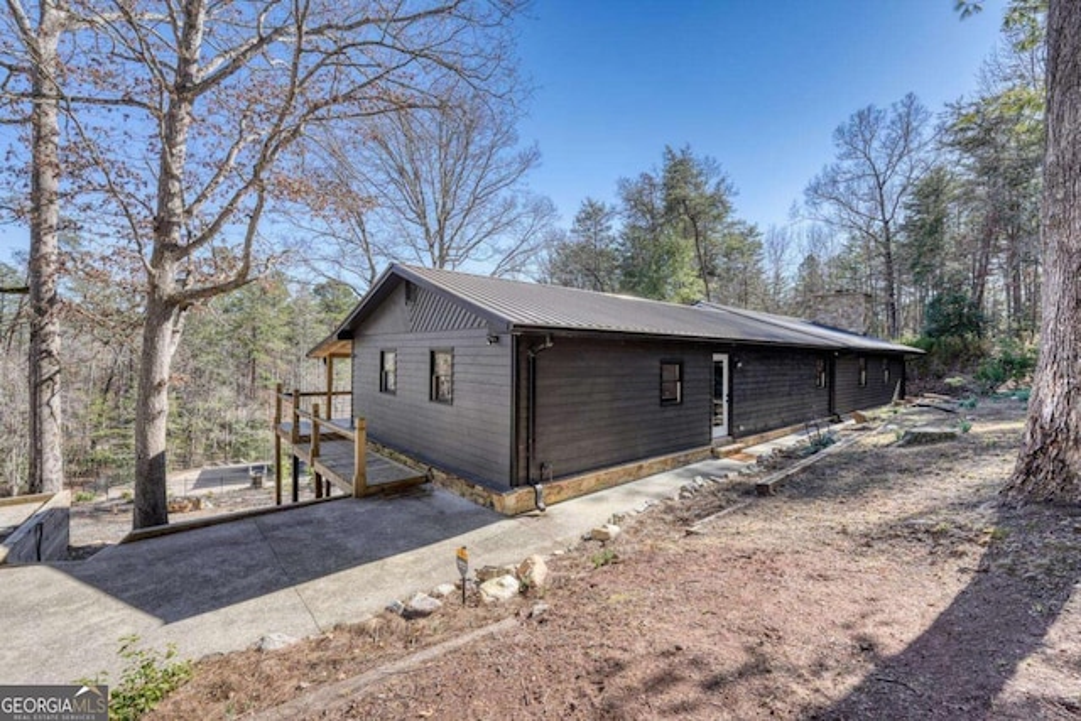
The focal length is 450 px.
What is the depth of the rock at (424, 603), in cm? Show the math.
Edge pixels: (403, 607), (442, 602)
Actual size ≈ 29.5 cm
Size in the image = √((442 − 403)² + (607 − 602)²) = 39 px
Distance = focal length × actual size / size in the image = 450 × 29.5 / 39 = 340.4 cm
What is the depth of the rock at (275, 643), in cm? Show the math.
Edge pixels: (256, 646), (297, 638)
Actual size ≈ 28.1 cm
Size in the image = √((297 − 256)² + (646 − 638)²) = 42 px
Distance = focal length × actual size / size in the image = 450 × 28.1 / 42 = 301.1 cm
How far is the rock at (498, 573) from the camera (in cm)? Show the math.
Edge pixels: (475, 575), (516, 570)
Actual size ≈ 36.3 cm
Size in the image = √((516 − 475)² + (575 − 570)²) = 41 px
Distance = focal length × actual size / size in the image = 450 × 36.3 / 41 = 398.4 cm
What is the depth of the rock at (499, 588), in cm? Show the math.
Edge pixels: (478, 595), (520, 583)
Actual size ≈ 33.8 cm
Size in the image = √((520 − 478)² + (595 − 583)²) = 44 px
Distance = focal length × actual size / size in the image = 450 × 33.8 / 44 = 345.7 cm
